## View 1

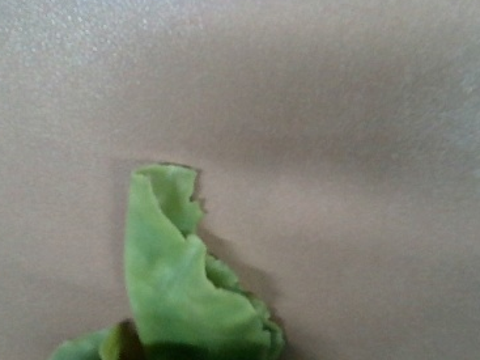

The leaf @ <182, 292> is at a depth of 12.6 cm.
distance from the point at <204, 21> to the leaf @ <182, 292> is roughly 6.7 cm
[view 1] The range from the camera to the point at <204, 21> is 12.6 cm.
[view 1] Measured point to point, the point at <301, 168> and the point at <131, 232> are 4.7 cm apart.
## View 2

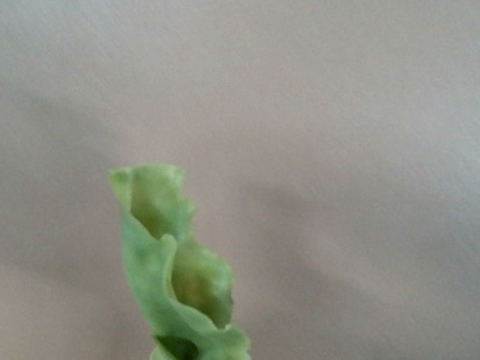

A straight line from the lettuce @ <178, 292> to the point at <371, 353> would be 13.8 cm long.
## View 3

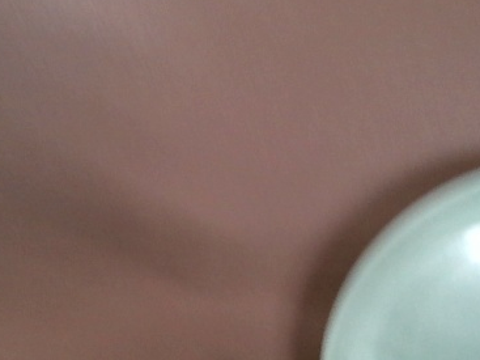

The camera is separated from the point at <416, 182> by 24.4 cm.
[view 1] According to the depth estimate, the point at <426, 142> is 13.1 cm from the camera.
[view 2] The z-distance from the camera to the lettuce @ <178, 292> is 13.1 cm.
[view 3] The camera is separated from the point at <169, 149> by 24.5 cm.
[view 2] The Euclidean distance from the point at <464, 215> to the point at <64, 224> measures 17.4 cm.
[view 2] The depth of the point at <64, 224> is 22.2 cm.
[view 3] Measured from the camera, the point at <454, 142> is 24.2 cm away.
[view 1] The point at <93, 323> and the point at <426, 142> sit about 10.6 cm from each other.
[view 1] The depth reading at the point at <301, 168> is 13.4 cm.
